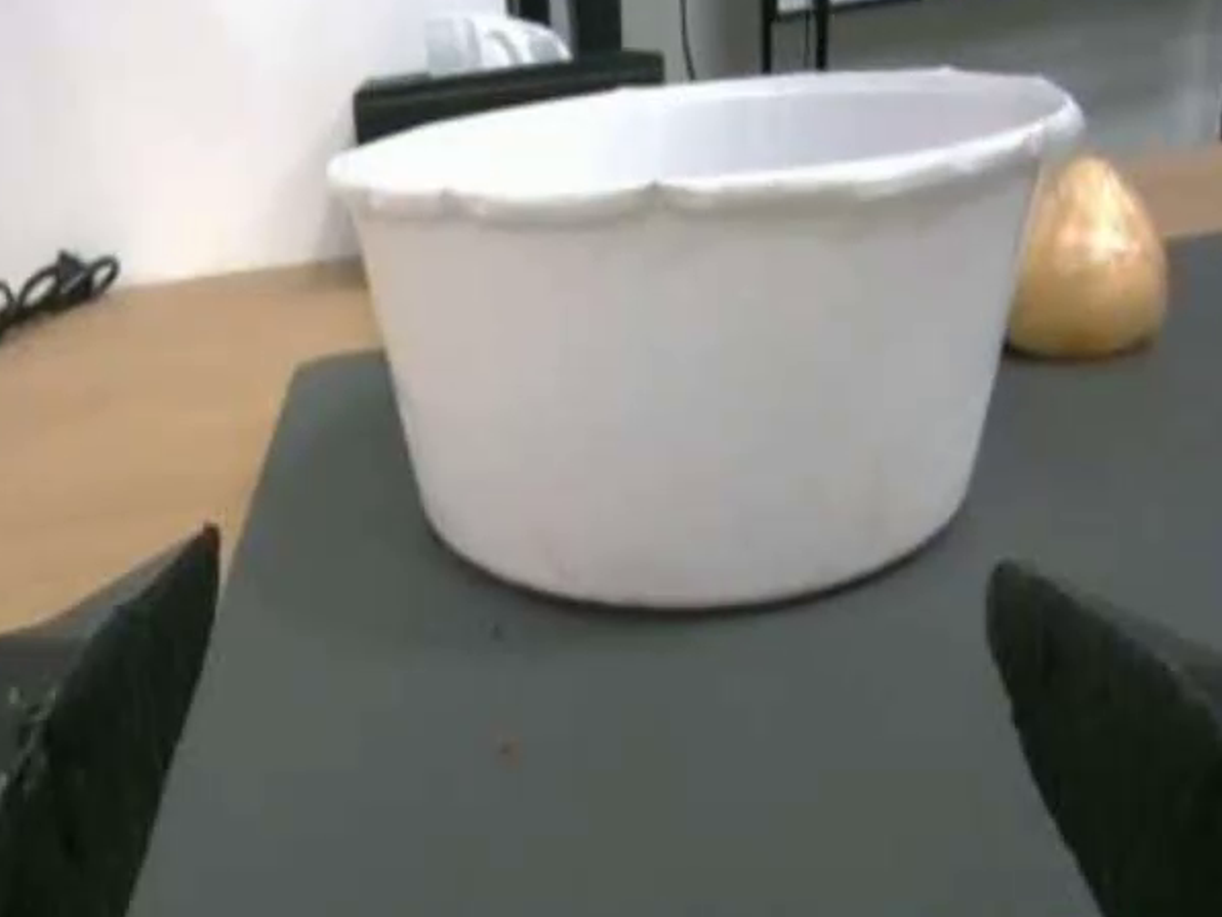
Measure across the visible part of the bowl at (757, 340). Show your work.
Physical size ≈ 18.4 cm
Edge pixels: (390, 372), (1007, 319)
Apparent size = √((1007 − 390)² + (372 − 319)²) = 619 px
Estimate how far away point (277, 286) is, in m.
0.72
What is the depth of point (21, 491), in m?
0.45
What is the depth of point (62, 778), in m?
0.09
